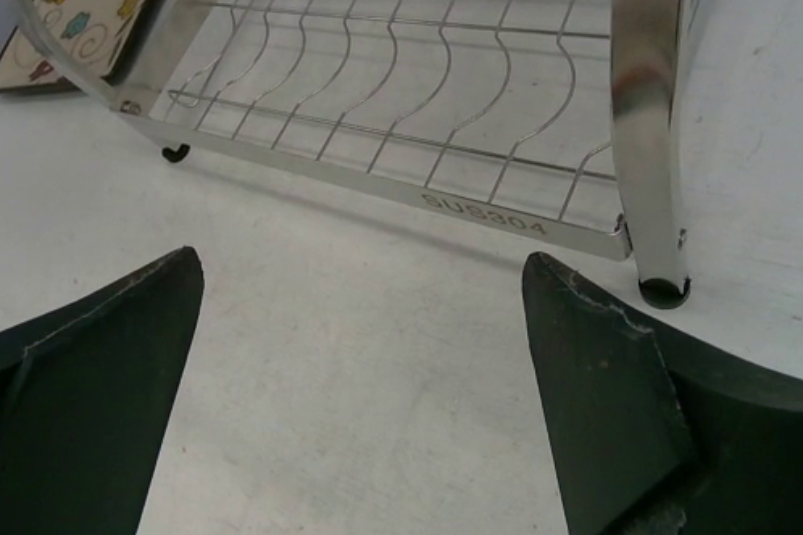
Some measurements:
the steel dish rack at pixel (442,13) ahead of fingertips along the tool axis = 0.31 metres
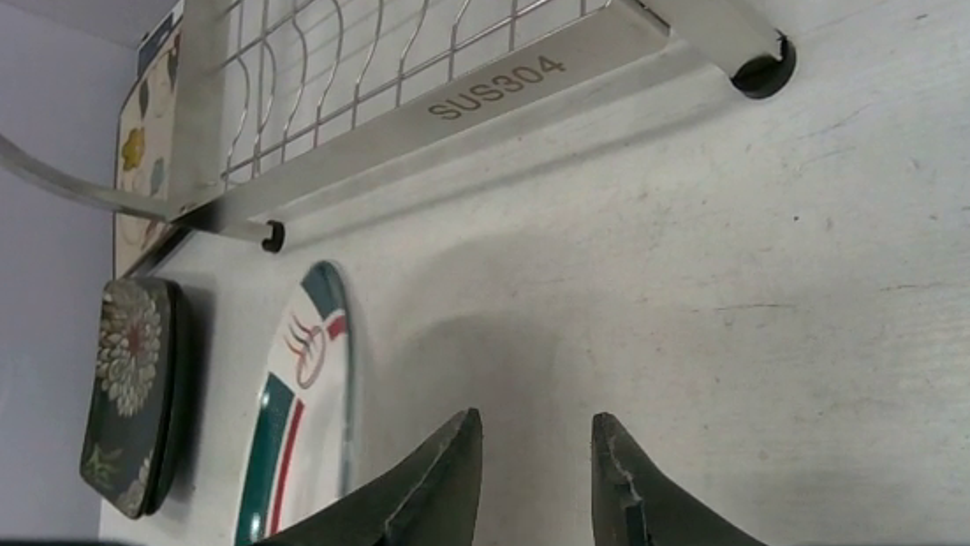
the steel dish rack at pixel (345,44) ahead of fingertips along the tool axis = 0.36 metres
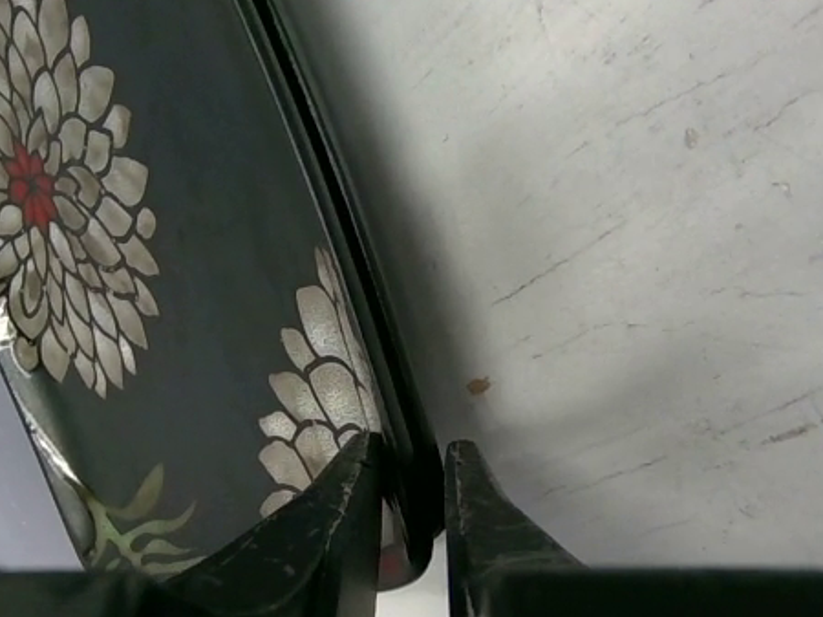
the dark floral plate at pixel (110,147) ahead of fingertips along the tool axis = 0.09 metres
